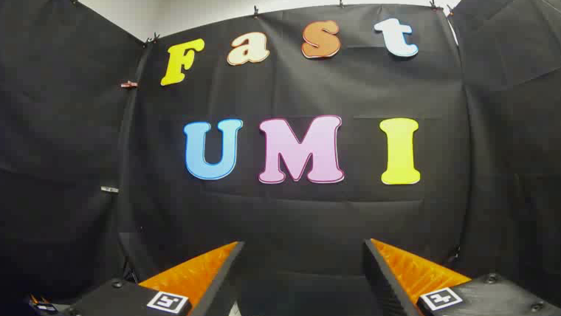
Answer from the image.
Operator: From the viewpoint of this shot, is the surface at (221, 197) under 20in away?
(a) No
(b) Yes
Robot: a
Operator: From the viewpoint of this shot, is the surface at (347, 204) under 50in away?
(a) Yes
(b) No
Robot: a
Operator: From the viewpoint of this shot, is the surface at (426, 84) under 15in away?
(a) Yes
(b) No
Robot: b
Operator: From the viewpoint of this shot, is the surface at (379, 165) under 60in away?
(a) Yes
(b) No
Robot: a
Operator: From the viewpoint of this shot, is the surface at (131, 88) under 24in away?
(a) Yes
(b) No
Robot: b
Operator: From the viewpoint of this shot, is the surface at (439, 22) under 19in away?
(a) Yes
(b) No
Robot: b
